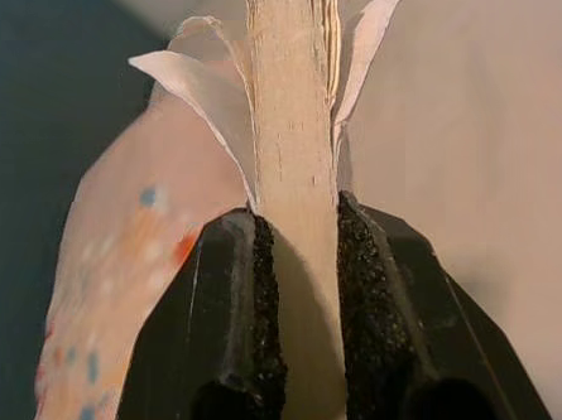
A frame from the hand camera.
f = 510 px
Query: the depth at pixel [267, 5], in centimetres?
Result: 12.5 cm
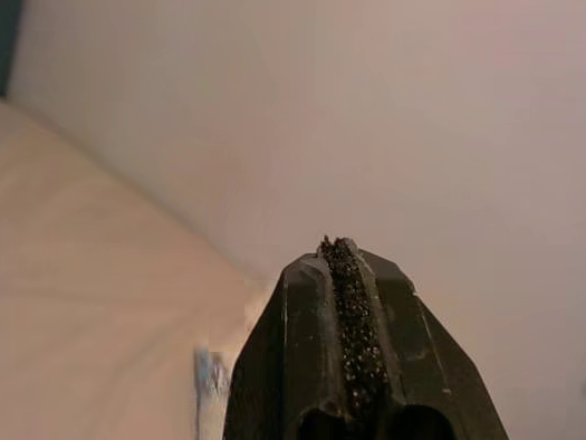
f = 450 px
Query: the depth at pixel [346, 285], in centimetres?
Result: 8.2 cm
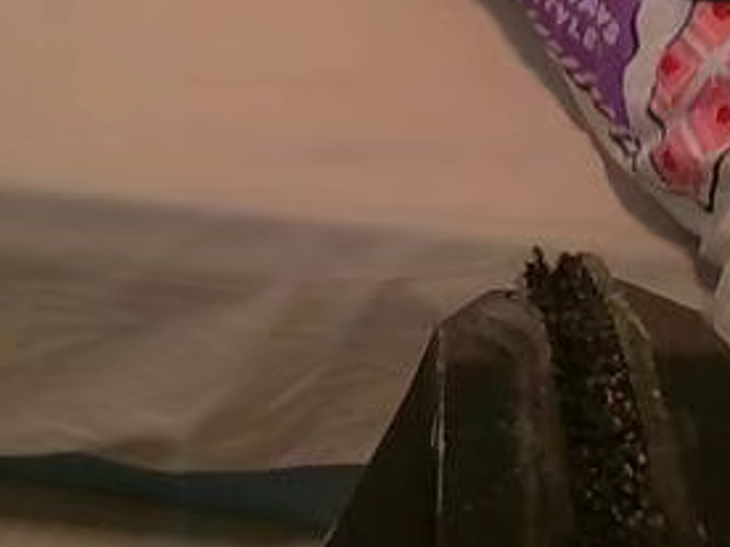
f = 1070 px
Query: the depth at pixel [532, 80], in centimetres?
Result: 53.0 cm
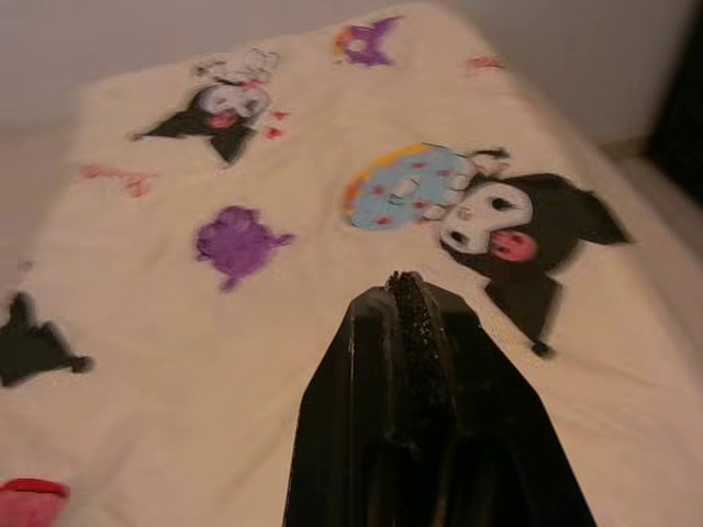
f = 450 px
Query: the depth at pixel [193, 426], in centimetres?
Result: 37.1 cm
